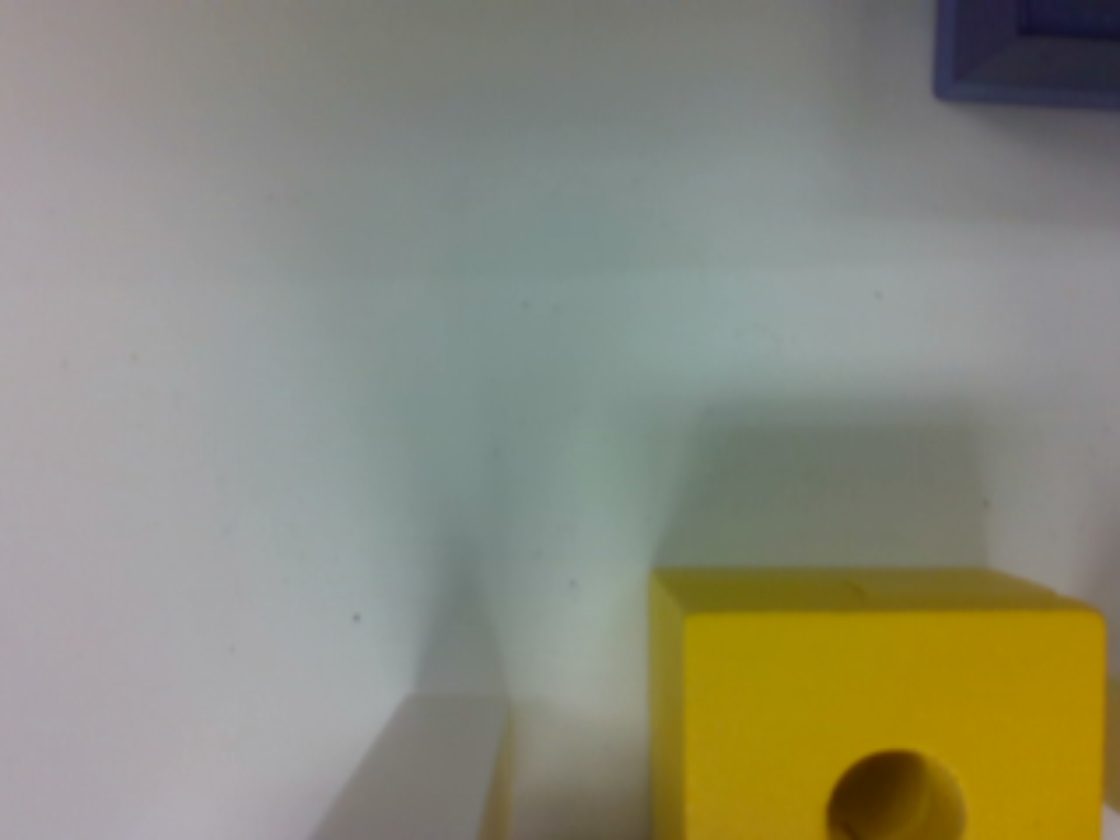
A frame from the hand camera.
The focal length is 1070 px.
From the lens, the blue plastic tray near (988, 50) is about 13.6 cm away.
